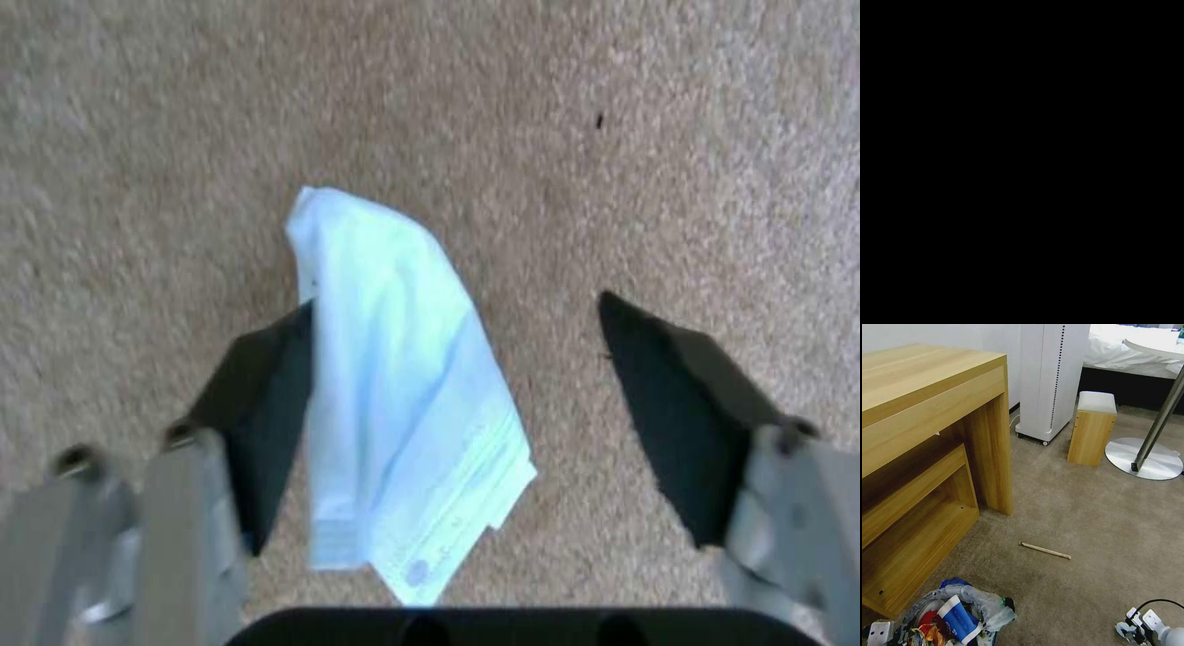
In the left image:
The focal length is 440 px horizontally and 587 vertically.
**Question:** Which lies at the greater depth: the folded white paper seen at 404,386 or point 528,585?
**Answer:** point 528,585

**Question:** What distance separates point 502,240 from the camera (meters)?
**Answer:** 0.160 meters

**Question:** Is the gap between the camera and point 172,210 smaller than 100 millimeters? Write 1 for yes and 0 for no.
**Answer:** 0

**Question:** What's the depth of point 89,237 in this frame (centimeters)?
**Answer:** 13.5 centimeters

